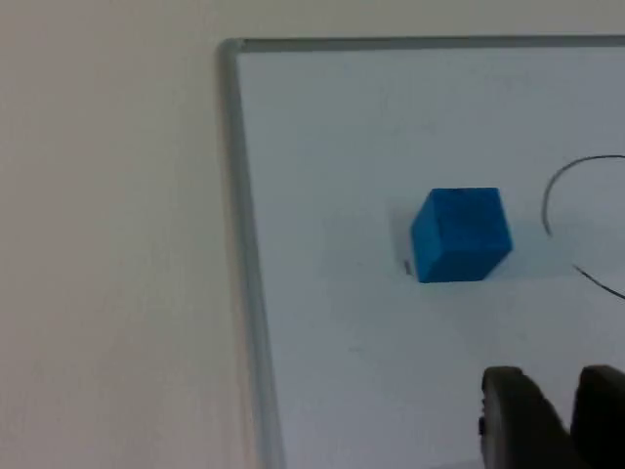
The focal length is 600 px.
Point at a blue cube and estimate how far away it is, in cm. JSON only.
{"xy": [461, 235], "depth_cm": 39.8}
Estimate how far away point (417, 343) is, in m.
0.405
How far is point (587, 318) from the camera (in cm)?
43.5
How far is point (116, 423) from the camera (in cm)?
35.0
